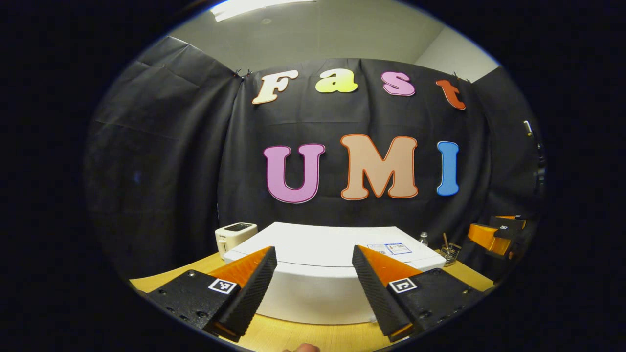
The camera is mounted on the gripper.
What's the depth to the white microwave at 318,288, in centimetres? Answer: Around 18.1 cm.
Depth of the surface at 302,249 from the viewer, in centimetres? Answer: 27.4 cm.
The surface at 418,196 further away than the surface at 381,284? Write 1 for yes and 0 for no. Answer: 1
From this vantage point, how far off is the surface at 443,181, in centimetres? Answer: Roughly 52.5 cm from the viewpoint.
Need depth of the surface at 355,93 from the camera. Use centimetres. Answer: Approximately 63.3 cm.
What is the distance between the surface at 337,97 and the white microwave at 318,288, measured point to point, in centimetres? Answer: 79.7 cm
